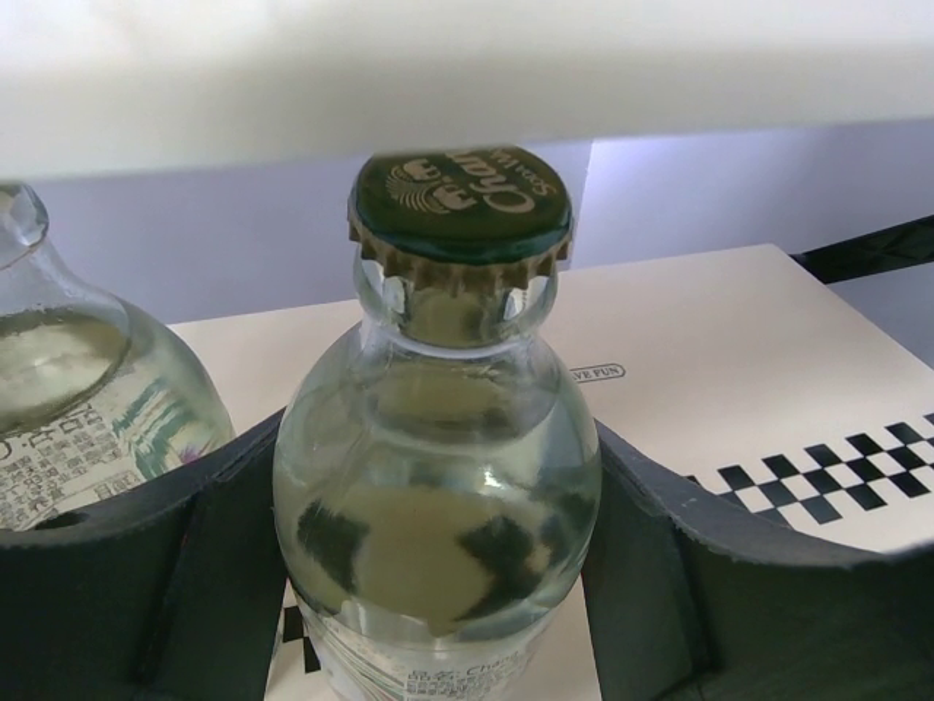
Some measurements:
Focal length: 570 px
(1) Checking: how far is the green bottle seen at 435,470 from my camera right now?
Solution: about 91 mm
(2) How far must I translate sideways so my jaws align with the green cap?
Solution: right by 9 mm
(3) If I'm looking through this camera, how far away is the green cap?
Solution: about 79 mm
